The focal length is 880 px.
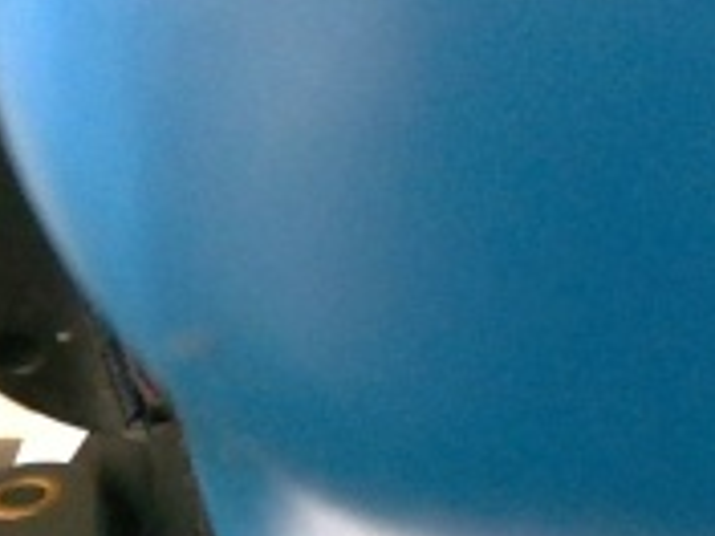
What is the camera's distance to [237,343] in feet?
0.168

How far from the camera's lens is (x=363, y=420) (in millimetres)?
51

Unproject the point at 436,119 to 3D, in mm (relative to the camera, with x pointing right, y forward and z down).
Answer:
(4, 43, -7)

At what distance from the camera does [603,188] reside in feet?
0.142

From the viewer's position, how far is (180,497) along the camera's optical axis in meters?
0.088

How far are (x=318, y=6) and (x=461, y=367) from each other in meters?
0.020

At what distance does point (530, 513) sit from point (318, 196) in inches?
0.93

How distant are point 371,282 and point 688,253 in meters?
0.016

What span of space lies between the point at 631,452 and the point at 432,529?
0.046ft

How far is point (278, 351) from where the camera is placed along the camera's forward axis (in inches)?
1.99

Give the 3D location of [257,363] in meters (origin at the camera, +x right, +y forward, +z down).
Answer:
(-0.006, 0.052, 0.006)

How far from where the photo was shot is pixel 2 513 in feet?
0.260

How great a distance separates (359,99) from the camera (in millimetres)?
43

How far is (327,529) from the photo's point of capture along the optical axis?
61 mm

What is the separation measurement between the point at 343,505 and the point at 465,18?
0.032 meters

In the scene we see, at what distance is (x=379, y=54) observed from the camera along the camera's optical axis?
0.042m

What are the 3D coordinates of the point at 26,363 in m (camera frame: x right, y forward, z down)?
(-0.029, 0.079, 0.008)
